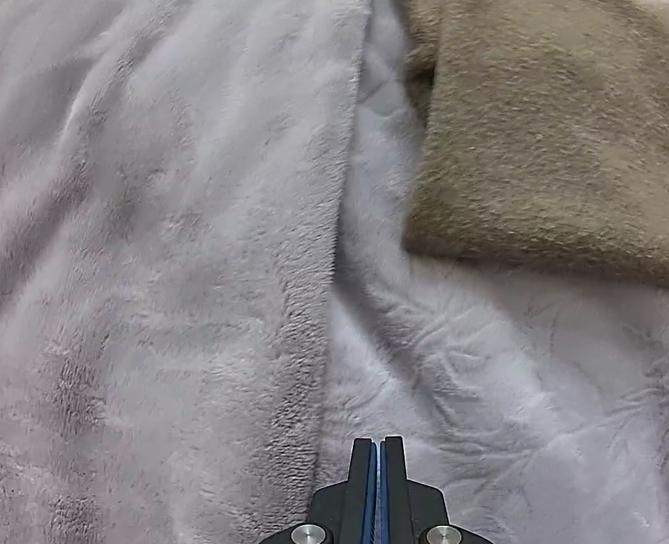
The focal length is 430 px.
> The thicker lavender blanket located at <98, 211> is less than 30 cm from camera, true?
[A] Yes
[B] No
[A] Yes
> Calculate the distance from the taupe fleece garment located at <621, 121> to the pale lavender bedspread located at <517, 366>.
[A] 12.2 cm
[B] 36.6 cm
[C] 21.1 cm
[A] 12.2 cm
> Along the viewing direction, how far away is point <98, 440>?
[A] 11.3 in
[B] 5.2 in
[B] 5.2 in
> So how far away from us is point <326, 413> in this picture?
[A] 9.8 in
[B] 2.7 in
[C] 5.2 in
[C] 5.2 in
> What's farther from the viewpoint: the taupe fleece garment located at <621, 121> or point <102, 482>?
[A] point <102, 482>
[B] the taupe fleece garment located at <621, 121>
[B] the taupe fleece garment located at <621, 121>
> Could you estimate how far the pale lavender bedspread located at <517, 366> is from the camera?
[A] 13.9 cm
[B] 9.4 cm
[A] 13.9 cm
